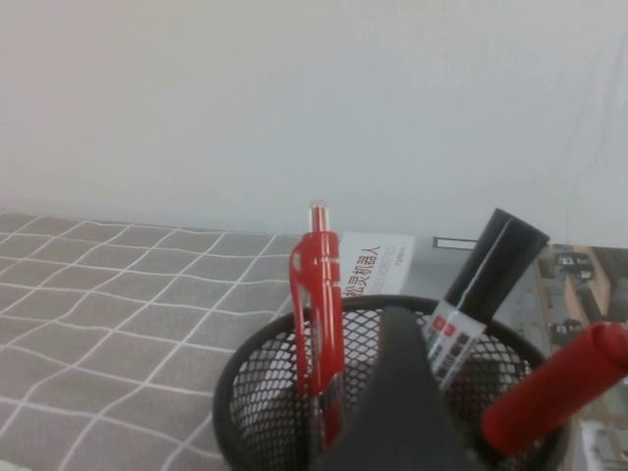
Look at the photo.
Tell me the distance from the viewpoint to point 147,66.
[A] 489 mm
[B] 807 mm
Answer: A
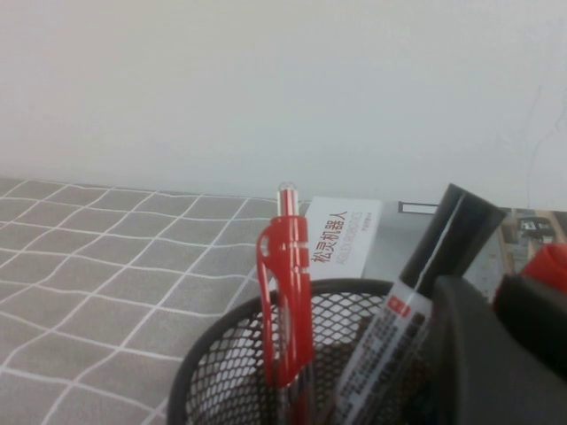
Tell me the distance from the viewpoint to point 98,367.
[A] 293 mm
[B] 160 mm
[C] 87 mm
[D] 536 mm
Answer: A
